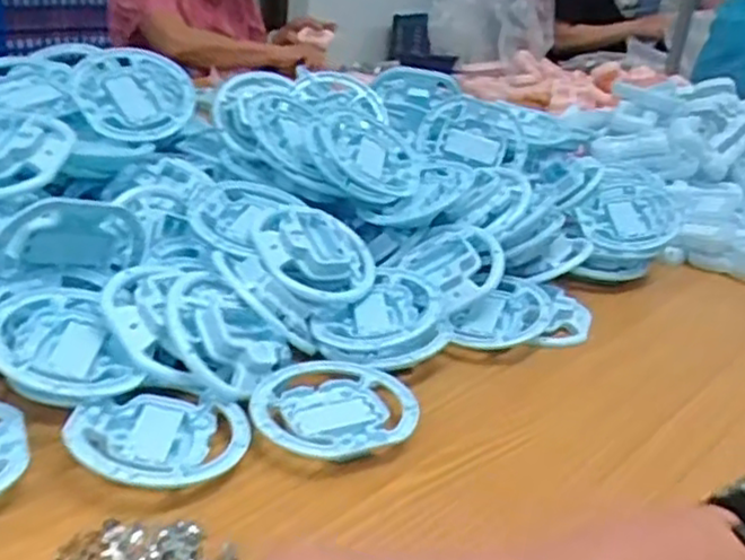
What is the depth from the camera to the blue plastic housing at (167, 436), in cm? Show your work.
Edges: (61, 431), (246, 452)
True size across the view ≈ 10.8 cm
Apparent size = √((246 − 61)² + (452 − 431)²) = 186 px
Focal length ≈ 770 px
Distance = focal length × true size / apparent size = 770 × 10.8 / 186 = 44.7 cm
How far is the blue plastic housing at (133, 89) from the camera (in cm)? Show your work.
Edges: (71, 93), (196, 93)
True size across the view ≈ 10.9 cm
Apparent size = 196 − 71 = 125 px
Distance = focal length × true size / apparent size = 770 × 10.9 / 125 = 67.1 cm
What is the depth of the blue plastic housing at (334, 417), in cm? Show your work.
Edges: (249, 402), (419, 420)
True size across the view ≈ 11.1 cm
Apparent size = √((419 − 249)² + (420 − 402)²) = 171 px
Distance = focal length × true size / apparent size = 770 × 11.1 / 171 = 50.0 cm
